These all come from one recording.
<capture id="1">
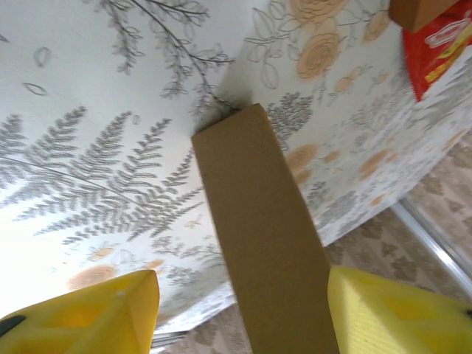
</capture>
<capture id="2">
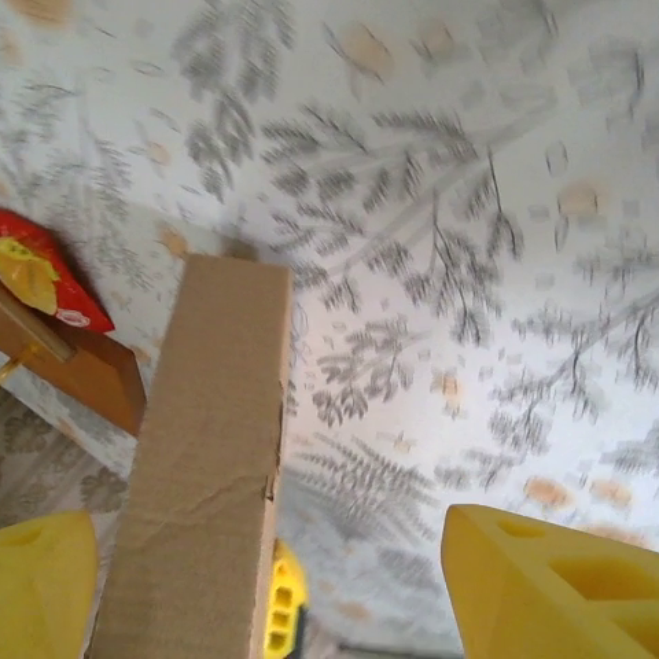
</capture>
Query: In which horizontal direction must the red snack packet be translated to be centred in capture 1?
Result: left
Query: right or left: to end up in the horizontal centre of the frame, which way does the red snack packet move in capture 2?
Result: right
